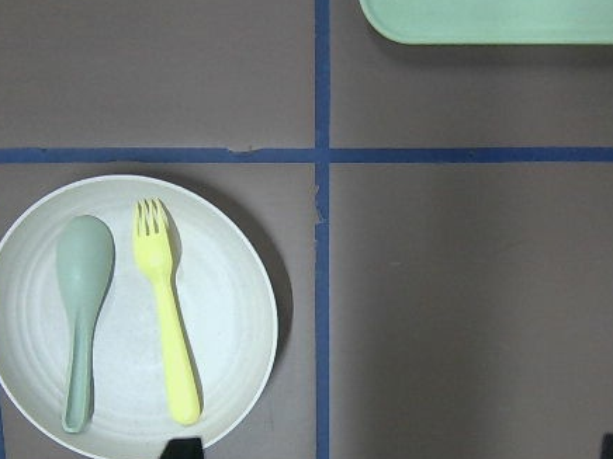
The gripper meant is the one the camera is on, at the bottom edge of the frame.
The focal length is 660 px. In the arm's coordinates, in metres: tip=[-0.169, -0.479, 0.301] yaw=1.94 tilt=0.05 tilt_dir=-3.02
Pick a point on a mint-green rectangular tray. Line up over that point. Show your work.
Mint-green rectangular tray: at (415, 0)
Spot straight below the gripper: (374, 282)
Error right in the image ≈ 0.028 m
Error up in the image ≈ 0.182 m
Image right, in the arm's axes = (cos(yaw), sin(yaw)) = (cos(1.94), sin(1.94)) = (-0.361, 0.933)
Image up, in the arm's axes = (-sin(yaw), cos(yaw)) = (-0.933, -0.361)
Move = error right × image right + error up × image up = 0.028 × (-0.361, 0.933) + 0.182 × (-0.933, -0.361) = (-0.180, -0.040) m
New position = tip + move = (-0.169, -0.479) + (-0.180, -0.040) = (-0.349, -0.519) m
Length of the move = √((-0.180)² + (-0.040)²) = 0.184 m
Lined up before the move (within 0.02 m)? 0.184 ≥ 0.02, so no
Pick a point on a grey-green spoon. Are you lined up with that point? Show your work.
Grey-green spoon: at (86, 240)
Spot straight below the gripper: (374, 282)
Error right in the image ≈ -0.194 m
Error up in the image ≈ 0.033 m
Image right, in the arm's axes = (cos(yaw), sin(yaw)) = (cos(1.94), sin(1.94)) = (-0.361, 0.933)
Image up, in the arm's axes = (-sin(yaw), cos(yaw)) = (-0.933, -0.361)
Move = error right × image right + error up × image up = -0.194 × (-0.361, 0.933) + 0.033 × (-0.933, -0.361) = (0.039, -0.193) m
New position = tip + move = (-0.169, -0.479) + (0.039, -0.193) = (-0.130, -0.672) m
Length of the move = √(0.039² + (-0.193)²) = 0.197 m
Lined up (within 0.02 m)? 0.197 ≥ 0.02, so no
